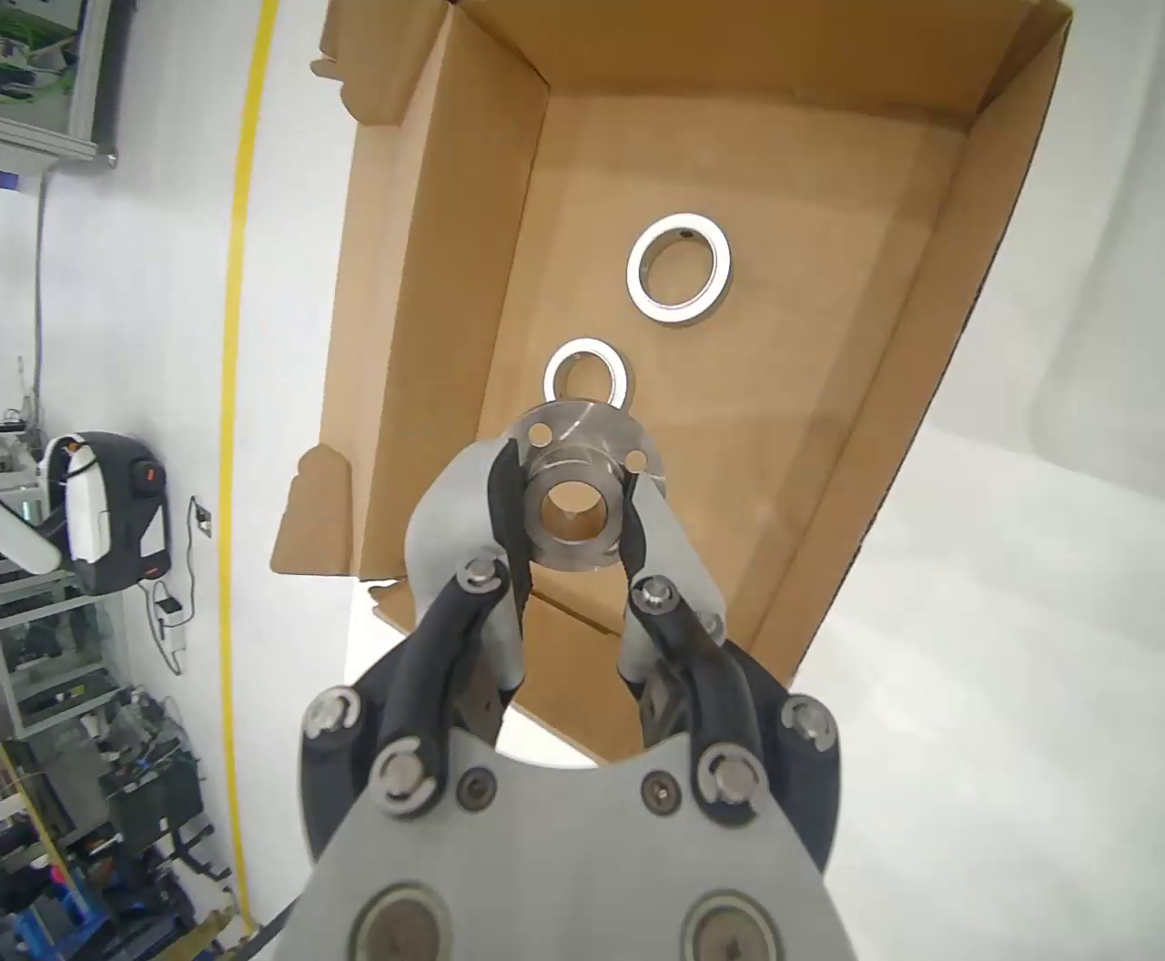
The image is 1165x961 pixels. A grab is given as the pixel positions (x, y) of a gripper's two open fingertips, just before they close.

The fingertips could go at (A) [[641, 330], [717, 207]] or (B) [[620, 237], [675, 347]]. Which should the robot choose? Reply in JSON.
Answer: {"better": "A", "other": "slips"}

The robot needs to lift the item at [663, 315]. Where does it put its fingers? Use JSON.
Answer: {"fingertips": [[623, 322], [742, 217]]}

